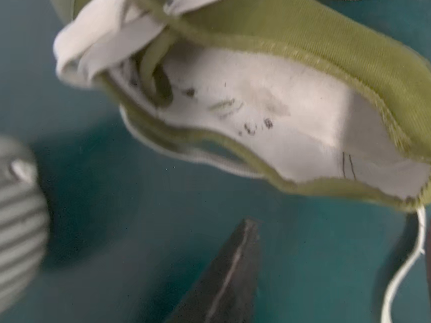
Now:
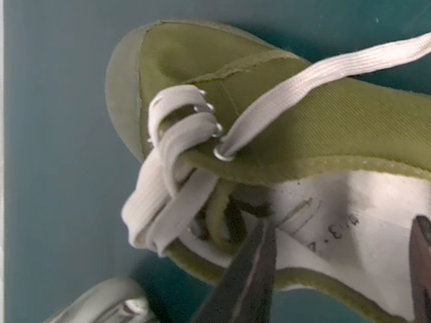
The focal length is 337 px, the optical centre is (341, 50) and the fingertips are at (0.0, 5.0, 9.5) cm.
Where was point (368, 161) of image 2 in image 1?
[299, 52]
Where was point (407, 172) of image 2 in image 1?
[328, 70]
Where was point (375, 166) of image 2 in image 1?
[304, 58]
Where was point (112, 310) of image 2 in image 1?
out of view
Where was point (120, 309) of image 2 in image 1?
[5, 170]
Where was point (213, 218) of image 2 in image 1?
[148, 64]
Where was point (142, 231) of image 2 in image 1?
[75, 56]
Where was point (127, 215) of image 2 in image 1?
[60, 43]
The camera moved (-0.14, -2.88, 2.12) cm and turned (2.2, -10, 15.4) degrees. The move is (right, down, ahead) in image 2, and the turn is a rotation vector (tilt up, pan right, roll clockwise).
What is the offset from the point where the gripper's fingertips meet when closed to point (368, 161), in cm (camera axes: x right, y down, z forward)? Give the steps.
Same point in image 1: (299, 52)
Lens distortion: small
With the camera's turn undone = (299, 52) rotated by (-2.2, 10, -15.4) degrees = (361, 68)
Disparity in y = 68 − 161 = -93 px
Pixels from centre = 68 − 50 = 18 px
Depth = (focal length × move down − pixels from centre × move ahead) ÷ disparity = (337 × (-2.88) − 18 × 2.12) ÷ (-93) = (-970.56 − 38.16) ÷ (-93) = -1008.72 ÷ (-93) = 10.8 cm
Right of the camera ≈ 0.9 cm
Down from the camera ≈ 3.4 cm
From the fingertips = (right, down, depth) − fingertips = (0.9, 3.4, 10.8) − (0.0, 5.0, 9.5) = (0.9, -1.6, 1.3) cm
Between the fingers? no
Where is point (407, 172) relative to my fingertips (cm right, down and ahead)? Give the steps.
Same point in image 1: (328, 70)
Lens distortion: small
With the camera's turn undone = (328, 70) rotated by (-2.2, 10, -15.4) degrees = (394, 78)
Disparity in y = 78 − 172 = -94 px
Pixels from centre = 78 − 50 = 28 px
Depth = (focal length × move down − pixels from centre × move ahead) ÷ disparity = (337 × (-2.88) − 28 × 2.12) ÷ (-94) = (-970.56 − 59.36) ÷ (-94) = -1029.92 ÷ (-94) = 11.0 cm
Right of the camera ≈ 2.2 cm
Down from the camera ≈ 3.7 cm
From the fingertips = (right, down, depth) − fingertips = (2.2, 3.7, 11.0) − (0.0, 5.0, 9.5) = (2.2, -1.3, 1.5) cm
Between the fingers? no
